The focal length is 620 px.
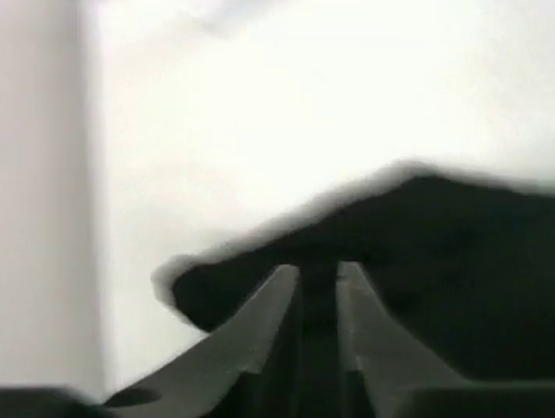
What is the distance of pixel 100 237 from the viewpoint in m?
0.838

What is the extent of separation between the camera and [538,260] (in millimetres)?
342

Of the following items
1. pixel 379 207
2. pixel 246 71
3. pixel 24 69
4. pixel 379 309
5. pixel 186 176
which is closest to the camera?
pixel 379 309

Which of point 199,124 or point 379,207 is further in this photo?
point 199,124

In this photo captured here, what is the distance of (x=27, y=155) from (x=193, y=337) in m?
0.346

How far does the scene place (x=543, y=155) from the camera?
36.3cm

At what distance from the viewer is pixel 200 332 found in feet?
2.131

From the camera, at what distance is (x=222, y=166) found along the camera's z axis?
24.53 inches

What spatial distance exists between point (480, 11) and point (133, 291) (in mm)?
535

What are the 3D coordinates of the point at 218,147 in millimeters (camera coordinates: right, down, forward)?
(-59, -61, 630)

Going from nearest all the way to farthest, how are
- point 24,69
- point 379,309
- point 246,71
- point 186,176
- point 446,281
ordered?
point 379,309 < point 446,281 < point 246,71 < point 186,176 < point 24,69

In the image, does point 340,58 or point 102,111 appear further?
point 102,111

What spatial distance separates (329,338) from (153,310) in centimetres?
32.4

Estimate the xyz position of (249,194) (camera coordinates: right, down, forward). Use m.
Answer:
(-0.026, -0.013, 0.591)

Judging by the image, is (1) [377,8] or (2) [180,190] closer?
(1) [377,8]

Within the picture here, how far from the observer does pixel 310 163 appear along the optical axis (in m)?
0.525

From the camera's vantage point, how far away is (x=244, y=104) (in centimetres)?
59.5

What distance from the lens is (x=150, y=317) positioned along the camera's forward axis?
0.735 m

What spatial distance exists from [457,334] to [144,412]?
13.06 inches

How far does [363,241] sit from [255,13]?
248 mm

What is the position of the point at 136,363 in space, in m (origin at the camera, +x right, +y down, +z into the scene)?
(-0.167, 0.185, 0.762)

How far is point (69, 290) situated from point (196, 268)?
319 millimetres

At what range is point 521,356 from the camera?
32.5 centimetres
